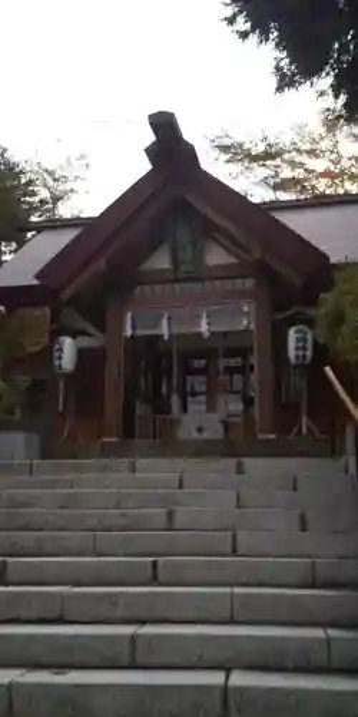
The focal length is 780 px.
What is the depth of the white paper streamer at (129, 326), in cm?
1025.8
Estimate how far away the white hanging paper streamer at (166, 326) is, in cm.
1025.0
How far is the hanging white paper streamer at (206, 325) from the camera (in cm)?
1011.7
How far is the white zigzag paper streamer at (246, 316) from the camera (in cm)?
999.2
